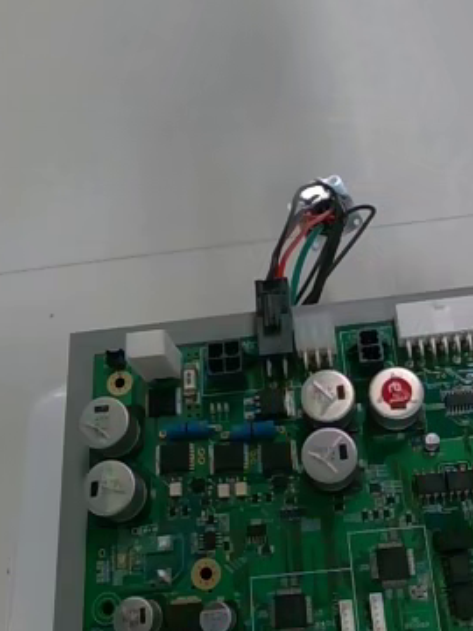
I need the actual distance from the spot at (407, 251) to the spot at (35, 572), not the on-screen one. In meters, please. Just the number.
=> 0.28
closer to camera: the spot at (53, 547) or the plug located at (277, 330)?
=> plug located at (277, 330)
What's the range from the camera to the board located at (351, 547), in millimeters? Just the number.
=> 223
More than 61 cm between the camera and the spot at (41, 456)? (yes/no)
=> No
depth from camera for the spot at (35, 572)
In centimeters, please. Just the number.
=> 37
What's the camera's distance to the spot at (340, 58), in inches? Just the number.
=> 20
